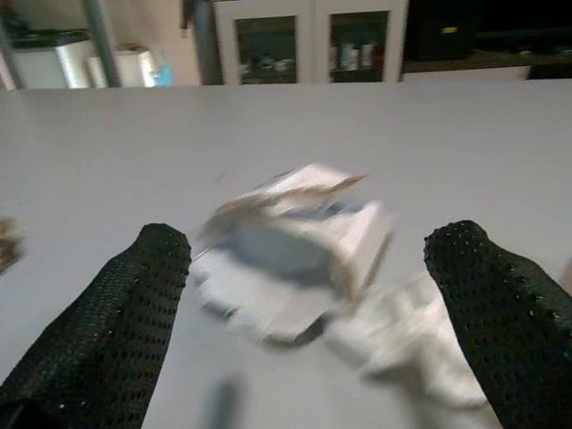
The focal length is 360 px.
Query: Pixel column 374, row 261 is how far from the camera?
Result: 0.231 m.
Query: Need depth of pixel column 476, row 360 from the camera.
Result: 0.081 m.
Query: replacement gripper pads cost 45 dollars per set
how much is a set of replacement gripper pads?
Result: 45 dollars
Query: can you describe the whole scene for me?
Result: a torn, crumpled white piece that looks like paper or card sits on a pale grey tabletop, with a smaller white wad next to it. two black textured gripper fingers reach in from the left and right. behind the table there's a white cabinet with glass doors, and the picture is a bit blurry.
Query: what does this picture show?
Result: a blurry view of crumpled, torn white scraps on a light grey table between two black gripper fingers.
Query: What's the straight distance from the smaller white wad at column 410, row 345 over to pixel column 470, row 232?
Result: 0.104 m.
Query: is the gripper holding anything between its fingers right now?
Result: no, it's open
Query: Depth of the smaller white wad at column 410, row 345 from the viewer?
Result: 0.175 m.
